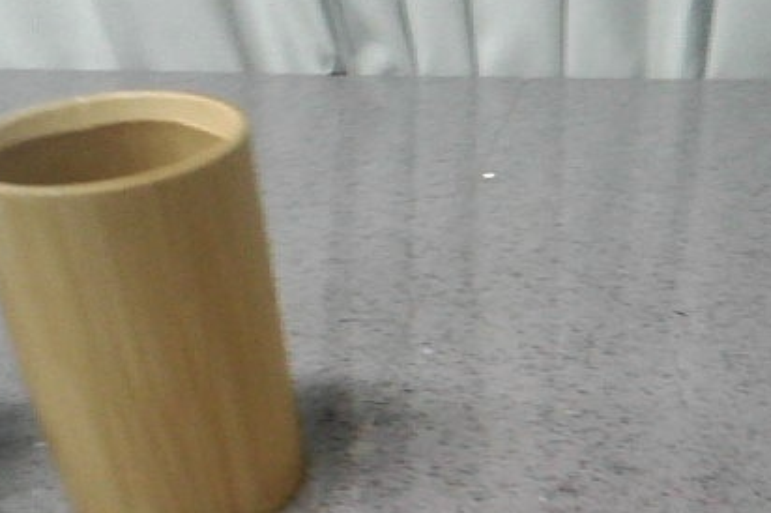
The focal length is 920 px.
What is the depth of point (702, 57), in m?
0.70
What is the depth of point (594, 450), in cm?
34.1
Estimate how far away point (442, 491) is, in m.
0.33
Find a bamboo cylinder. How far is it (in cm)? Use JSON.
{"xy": [111, 203], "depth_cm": 23.7}
